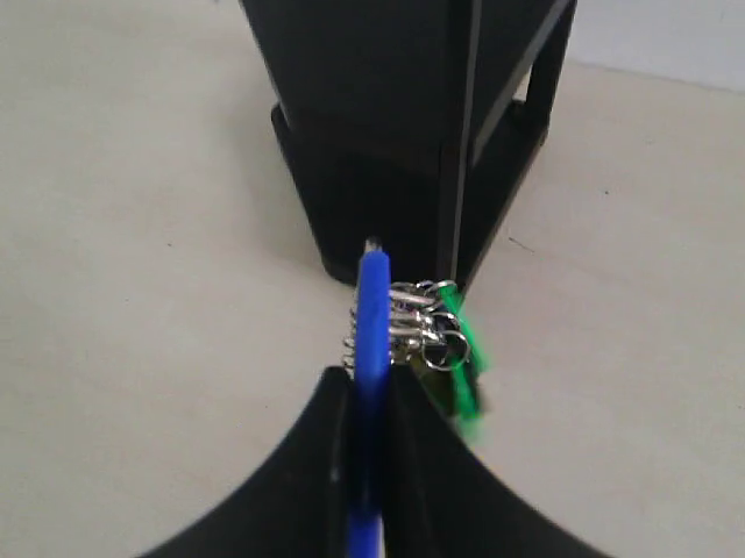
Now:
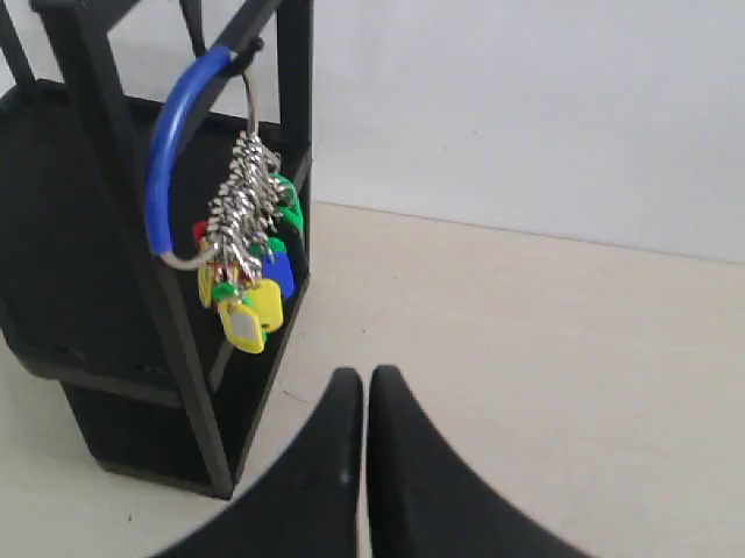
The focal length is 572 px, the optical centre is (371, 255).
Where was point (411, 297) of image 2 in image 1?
[668, 164]
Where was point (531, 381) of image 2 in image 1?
out of view
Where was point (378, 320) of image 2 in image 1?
[625, 183]
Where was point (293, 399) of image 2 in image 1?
[520, 246]
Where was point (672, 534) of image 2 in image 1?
out of view
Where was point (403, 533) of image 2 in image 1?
on the gripper
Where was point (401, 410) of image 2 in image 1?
on the gripper
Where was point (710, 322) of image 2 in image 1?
out of view
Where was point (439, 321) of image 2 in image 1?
[702, 193]
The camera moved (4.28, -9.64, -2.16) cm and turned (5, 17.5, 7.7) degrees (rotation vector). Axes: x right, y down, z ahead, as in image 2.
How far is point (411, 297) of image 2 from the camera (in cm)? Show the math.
Same point in image 1: (668, 164)
Lens distortion: small
With the camera's turn undone = (668, 164) rotated by (-5, -17.5, -7.7) degrees = (460, 197)
Disparity in y = 197 − 297 = -100 px
Pixels from centre = 197 − 255 = -58 px
Depth = (focal length × move down − pixels from centre × move ahead) / disparity = (572 × (-9.64) − (-58) × (-2.16)) / (-100) = (-5514.08 − 125.28) / (-100) = -5639.36 / (-100) = 56.4 cm
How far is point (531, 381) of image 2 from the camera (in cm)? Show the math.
Same point in image 1: out of view, so can't triangulate
Depth ≈ 52.0 cm
